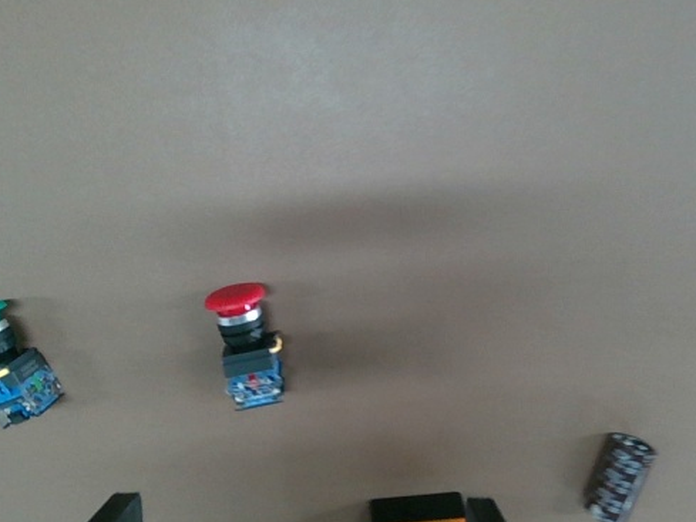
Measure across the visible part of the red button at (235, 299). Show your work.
True size ≈ 3.9 cm
Endpoints: (205, 305), (265, 295)
Apparent size = √((265 - 205)² + (305 - 295)²) = 61 px
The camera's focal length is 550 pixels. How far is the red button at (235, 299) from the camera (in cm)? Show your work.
Depth = focal length × true size / apparent size = 550 × 3.9 / 61 = 35.2 cm
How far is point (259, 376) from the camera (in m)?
0.36
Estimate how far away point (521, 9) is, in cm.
32.1
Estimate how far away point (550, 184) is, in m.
0.35
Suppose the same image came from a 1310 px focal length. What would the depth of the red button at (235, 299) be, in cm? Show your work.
Depth = focal length × true size / apparent size = 1310 × 3.9 / 61 = 83.8 cm
